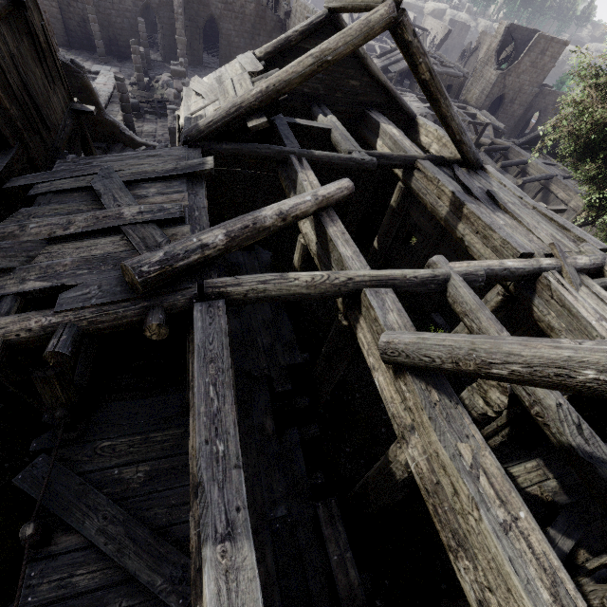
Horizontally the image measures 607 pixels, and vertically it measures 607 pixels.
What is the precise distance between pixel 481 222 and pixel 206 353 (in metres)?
6.82

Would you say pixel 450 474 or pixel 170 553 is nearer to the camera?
pixel 450 474

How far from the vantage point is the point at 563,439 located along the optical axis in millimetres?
3639

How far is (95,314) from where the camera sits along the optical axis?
12.5 ft

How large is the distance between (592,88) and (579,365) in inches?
622

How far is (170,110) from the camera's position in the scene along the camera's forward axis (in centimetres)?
1611

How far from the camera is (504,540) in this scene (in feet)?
8.95

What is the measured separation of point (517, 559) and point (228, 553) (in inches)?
97.8

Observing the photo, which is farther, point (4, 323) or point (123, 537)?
point (123, 537)

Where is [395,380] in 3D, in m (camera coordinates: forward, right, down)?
(4.00, 1.22, 1.02)

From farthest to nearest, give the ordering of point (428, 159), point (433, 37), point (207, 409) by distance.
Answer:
1. point (433, 37)
2. point (428, 159)
3. point (207, 409)

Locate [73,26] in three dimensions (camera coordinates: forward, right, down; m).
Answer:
(25.94, -19.66, -23.71)

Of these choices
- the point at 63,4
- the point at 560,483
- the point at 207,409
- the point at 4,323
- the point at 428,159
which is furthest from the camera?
the point at 63,4

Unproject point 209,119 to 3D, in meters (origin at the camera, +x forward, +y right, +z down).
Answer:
(6.78, -2.11, -4.12)

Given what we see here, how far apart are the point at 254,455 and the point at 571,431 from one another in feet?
15.7

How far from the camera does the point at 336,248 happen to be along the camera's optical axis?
534 centimetres

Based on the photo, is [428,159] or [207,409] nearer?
[207,409]

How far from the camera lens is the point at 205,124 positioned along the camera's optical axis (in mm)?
6785

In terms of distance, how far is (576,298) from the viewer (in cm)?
558

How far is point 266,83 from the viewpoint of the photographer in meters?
6.58

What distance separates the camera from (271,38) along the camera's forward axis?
29.6m

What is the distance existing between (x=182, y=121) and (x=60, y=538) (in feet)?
32.4

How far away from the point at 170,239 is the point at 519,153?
89.7 feet
